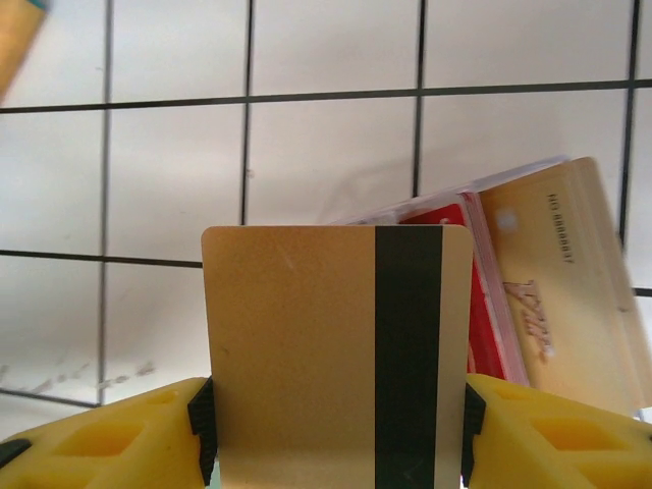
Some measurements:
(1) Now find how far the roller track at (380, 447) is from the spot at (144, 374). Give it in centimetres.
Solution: Not in frame
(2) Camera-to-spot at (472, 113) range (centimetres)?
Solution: 20.9
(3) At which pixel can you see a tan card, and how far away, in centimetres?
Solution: (290, 346), 8.0 cm
